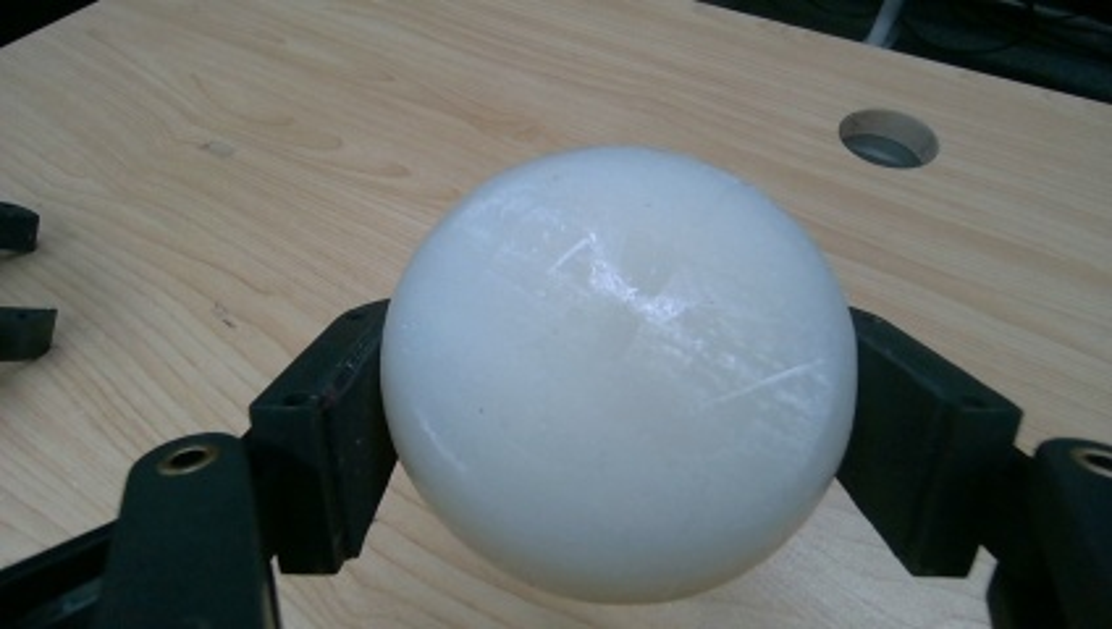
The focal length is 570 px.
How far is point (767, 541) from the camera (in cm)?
6.9
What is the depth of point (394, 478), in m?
0.206
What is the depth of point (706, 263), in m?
0.074
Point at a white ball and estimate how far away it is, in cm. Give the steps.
Location: (620, 357)
Edges: (384, 374), (853, 374)
Span in the image = 853 - 384 = 469 px
Actual span ~ 6.2 cm
Depth = focal length * actual span / span in the image = 570 * 6.2 / 469 = 7.5 cm
